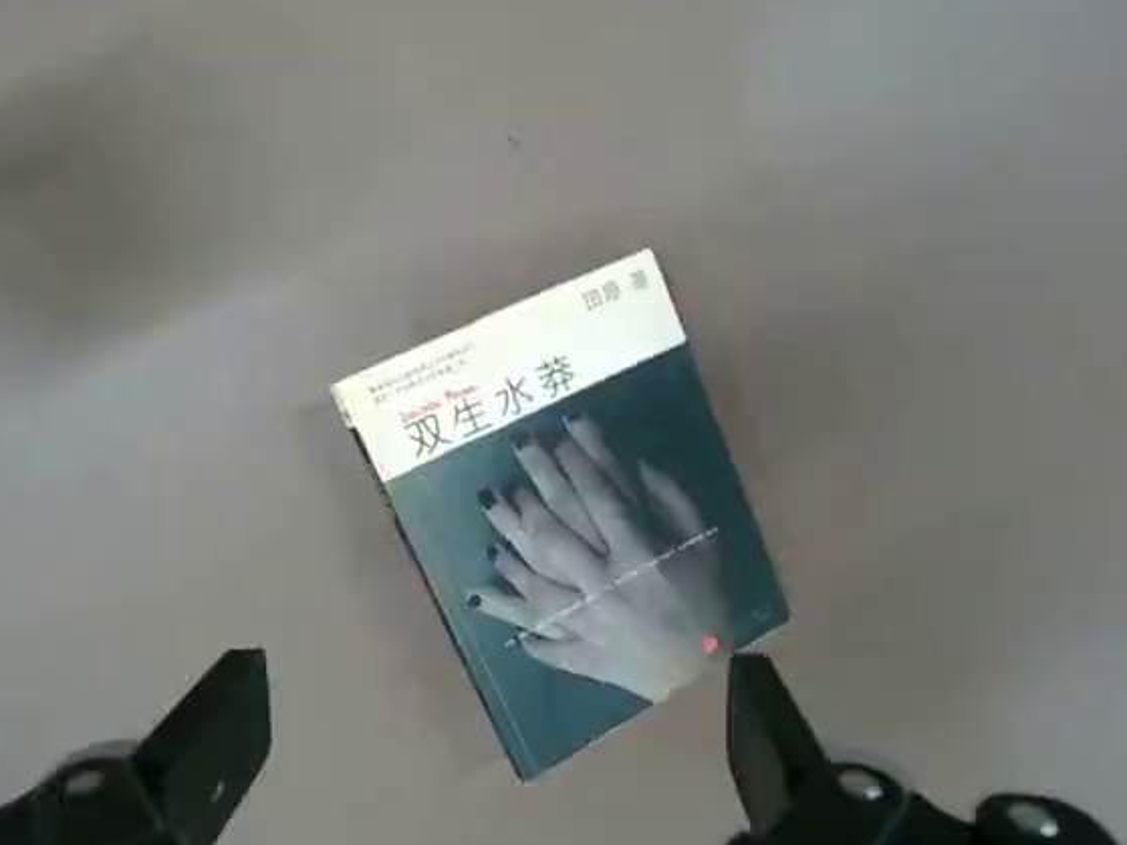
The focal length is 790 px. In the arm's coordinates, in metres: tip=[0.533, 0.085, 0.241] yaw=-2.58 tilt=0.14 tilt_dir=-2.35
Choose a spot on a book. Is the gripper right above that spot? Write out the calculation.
Book: at (543, 444)
Going straight down, the gripper lands at: (473, 477)
Error right in the image ≈ 0.033 m
Error up in the image ≈ 0.013 m
Image right, in the arm's axes = (cos(yaw), sin(yaw)) = (cos(-2.58), sin(-2.58)) = (-0.846, -0.533)
Image up, in the arm's axes = (-sin(yaw), cos(yaw)) = (0.533, -0.846)
Move = error right × image right + error up × image up = 0.033 × (-0.846, -0.533) + 0.013 × (0.533, -0.846) = (-0.021, -0.029) m
New position = tip + move = (0.533, 0.085) + (-0.021, -0.029) = (0.512, 0.056) m
Distance to move = √((-0.021)² + (-0.029)²) = 0.036 m
Lined up (within 0.02 m)? 0.036 ≥ 0.02, so no
